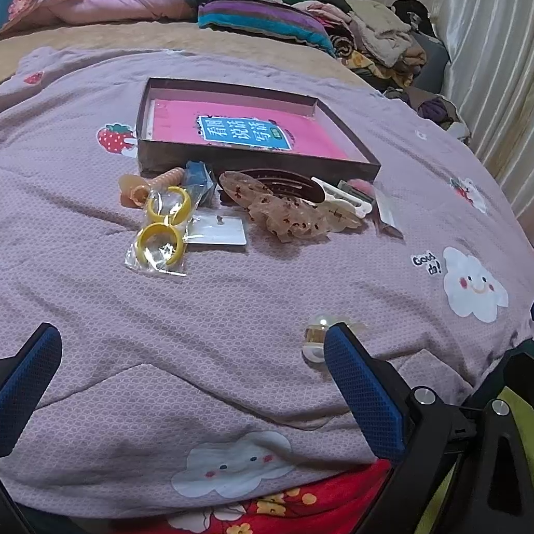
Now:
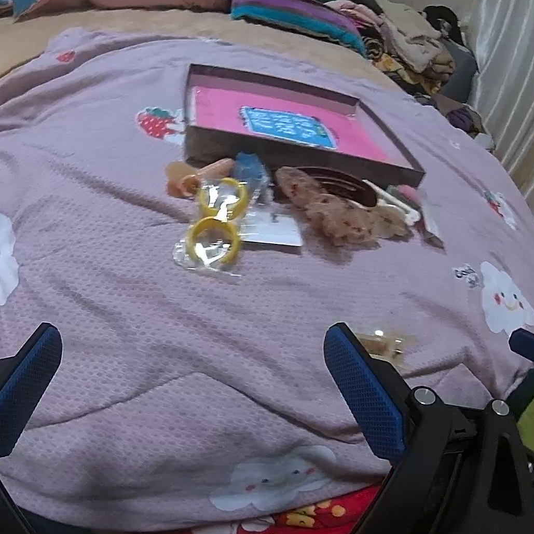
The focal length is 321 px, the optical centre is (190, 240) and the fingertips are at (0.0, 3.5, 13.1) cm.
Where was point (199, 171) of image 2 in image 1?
[150, 181]
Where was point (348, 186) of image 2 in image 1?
[295, 185]
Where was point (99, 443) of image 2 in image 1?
[61, 429]
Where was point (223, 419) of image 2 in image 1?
[170, 405]
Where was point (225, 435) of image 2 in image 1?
[173, 420]
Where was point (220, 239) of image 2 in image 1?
[167, 243]
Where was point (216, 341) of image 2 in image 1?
[161, 334]
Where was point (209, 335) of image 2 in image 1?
[155, 329]
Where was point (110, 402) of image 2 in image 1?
[70, 392]
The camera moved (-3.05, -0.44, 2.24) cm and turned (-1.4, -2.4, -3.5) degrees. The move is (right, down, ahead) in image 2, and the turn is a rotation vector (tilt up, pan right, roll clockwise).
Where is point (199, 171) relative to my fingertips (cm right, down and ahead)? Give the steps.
In image 1: (150, 181)
Lens distortion: small
With the camera's turn undone = (150, 181) rotated by (1.4, 2.4, 3.5) degrees = (167, 171)
Parallax in x = 167 - 199 = -32 px
Pixels from centre = 167 - 190 = -23 px
Depth = (focal length × move right - pixels from centre × move ahead) / parallax = (321 × (-3.05) - (-23) × 2.24) / (-32) = (-979.05 - (-51.52)) / (-32) = -927.53 / (-32) = 29.0 cm
Right of the camera = (x - centre x) × depth / focal length = (199 - 190) × 29.0 / 321 = 0.8 cm
Down from the camera = (y - centre y) × depth / focal length = (171 - 240) × 29.0 / 321 = -6.2 cm
From the fingertips = (right, down, depth) - fingertips = (0.8, -6.2, 29.0) - (0.0, 3.5, 13.1) = (0.8, -9.7, 15.9) cm
Between the fingers? no
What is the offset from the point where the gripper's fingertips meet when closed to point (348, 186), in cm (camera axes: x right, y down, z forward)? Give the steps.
In image 1: (295, 185)
Lens distortion: too large to triangulate
Estimated depth ≈ 27.6 cm
Right of the camera ≈ 15.1 cm
Down from the camera ≈ -5.1 cm
From the fingertips = (right, down, depth) - fingertips = (15.1, -5.1, 27.6) - (0.0, 3.5, 13.1) = (15.1, -8.6, 14.5) cm
Between the fingers? no
